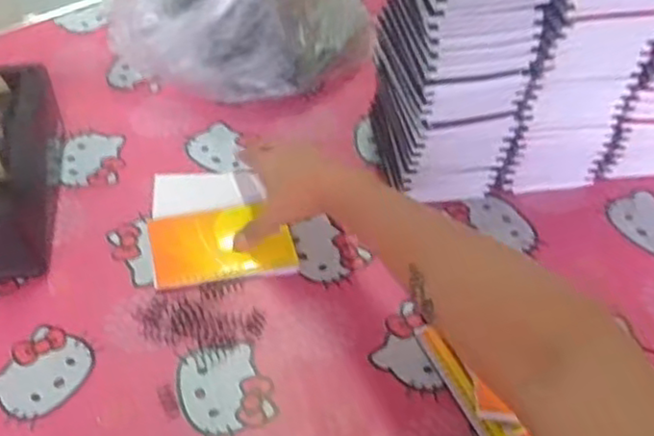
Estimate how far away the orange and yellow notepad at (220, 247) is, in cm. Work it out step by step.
Edge pixels: (151, 257), (292, 236)
Real size ≈ 13.6 cm
Size in pixels = √((292 − 151)² + (257 − 236)²) = 143 px
Focal length ≈ 670 px
Distance = focal length × real size / size in pixels = 670 × 13.6 / 143 = 63.7 cm
